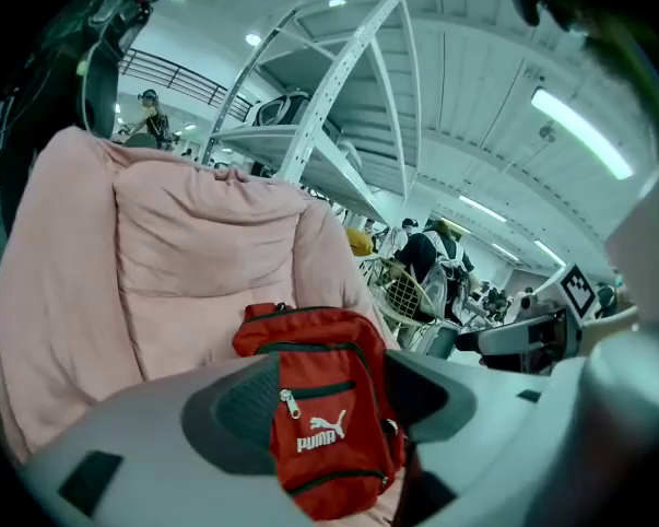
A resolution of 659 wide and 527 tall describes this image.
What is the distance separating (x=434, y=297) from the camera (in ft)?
2.420

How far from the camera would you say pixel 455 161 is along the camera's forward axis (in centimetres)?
239.6

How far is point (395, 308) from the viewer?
3.231 feet

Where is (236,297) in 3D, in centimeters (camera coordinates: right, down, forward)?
(-18.3, 6.7, 29.6)

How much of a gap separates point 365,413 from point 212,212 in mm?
398

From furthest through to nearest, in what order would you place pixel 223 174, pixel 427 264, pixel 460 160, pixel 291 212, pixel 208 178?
pixel 460 160, pixel 427 264, pixel 291 212, pixel 223 174, pixel 208 178

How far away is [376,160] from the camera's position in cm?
124.8

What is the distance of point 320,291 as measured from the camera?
0.393m

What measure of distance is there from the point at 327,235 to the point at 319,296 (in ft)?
0.529

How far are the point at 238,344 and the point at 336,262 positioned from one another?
0.927 feet

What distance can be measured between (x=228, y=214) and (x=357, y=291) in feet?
1.078

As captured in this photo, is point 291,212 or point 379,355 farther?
point 291,212

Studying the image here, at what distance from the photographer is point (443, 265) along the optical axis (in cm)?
77.2

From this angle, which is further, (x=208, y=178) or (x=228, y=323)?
(x=228, y=323)

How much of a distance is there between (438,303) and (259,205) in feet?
2.761

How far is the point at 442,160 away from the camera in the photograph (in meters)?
2.621

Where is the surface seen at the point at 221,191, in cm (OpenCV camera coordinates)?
(-17.4, -11.7, 22.8)

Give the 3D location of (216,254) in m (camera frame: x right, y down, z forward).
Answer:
(-0.182, -0.016, 0.236)

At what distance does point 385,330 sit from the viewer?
39.7 centimetres

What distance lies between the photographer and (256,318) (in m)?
0.266

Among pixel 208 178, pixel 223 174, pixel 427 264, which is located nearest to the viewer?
pixel 208 178

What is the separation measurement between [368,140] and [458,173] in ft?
10.269

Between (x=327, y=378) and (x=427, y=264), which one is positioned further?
(x=427, y=264)
